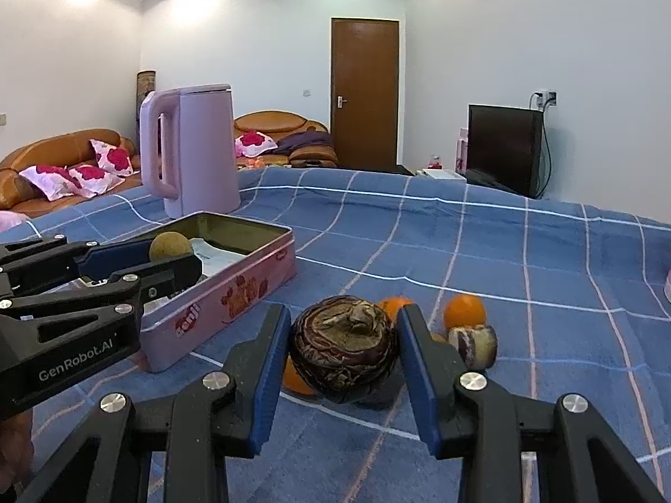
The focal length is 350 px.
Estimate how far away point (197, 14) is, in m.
3.74
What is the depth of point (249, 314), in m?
0.29
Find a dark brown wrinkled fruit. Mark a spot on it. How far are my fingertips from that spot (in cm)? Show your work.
Where the fingertips would meet: at (343, 319), depth ≈ 12.9 cm
Dark brown wrinkled fruit: at (344, 348), depth ≈ 10.3 cm
Ahead = object depth − fingertip depth = 10.3 − 12.9 = -2.6 cm
Right of the fingertips ≈ 0.0 cm
Down from the fingertips ≈ 0.2 cm
Distance = √(ahead² + right² + down²) = √((-2.6)² + 0.0² + 0.2²) = 2.6 cm
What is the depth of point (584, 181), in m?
1.27
